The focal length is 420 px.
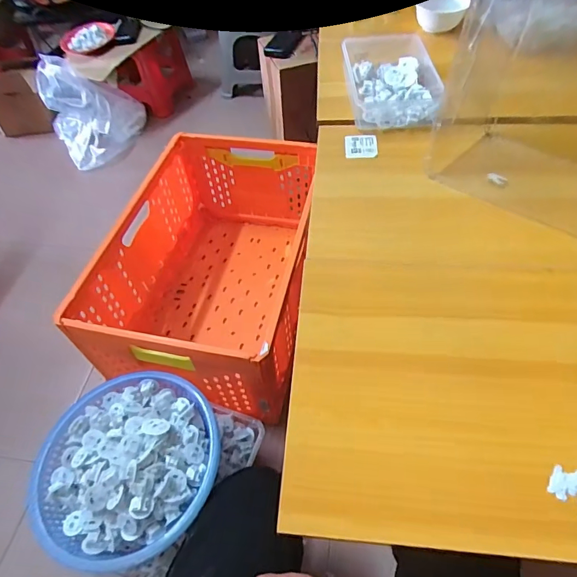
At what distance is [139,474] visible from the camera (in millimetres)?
584

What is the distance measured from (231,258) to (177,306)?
20.9cm

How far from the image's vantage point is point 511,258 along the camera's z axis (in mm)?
508

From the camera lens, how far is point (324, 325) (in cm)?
45.6

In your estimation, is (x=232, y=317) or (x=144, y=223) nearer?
(x=144, y=223)

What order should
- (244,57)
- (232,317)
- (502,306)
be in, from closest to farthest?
(502,306) < (232,317) < (244,57)

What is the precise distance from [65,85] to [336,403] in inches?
56.74

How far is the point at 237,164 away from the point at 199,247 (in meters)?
0.26

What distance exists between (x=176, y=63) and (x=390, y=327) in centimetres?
163.3

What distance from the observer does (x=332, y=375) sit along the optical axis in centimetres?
43.2

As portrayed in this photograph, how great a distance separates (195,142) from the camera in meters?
1.08

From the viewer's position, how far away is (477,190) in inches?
22.89

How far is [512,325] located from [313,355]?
8.97 inches

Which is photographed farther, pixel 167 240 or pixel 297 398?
pixel 167 240

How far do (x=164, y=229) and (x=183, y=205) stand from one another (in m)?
0.12

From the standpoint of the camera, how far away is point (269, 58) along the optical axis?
4.191ft

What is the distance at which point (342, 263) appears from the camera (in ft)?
1.65

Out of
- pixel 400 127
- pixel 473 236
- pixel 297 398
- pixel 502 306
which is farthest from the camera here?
pixel 400 127

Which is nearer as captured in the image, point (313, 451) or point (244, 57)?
point (313, 451)

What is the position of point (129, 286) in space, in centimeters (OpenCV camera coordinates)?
(-35.9, -0.6, 94.6)

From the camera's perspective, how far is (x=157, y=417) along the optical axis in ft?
2.20

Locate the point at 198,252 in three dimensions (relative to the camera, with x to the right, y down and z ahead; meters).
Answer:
(-0.259, -0.104, 1.210)

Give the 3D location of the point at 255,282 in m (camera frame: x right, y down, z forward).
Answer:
(-0.090, -0.017, 1.140)
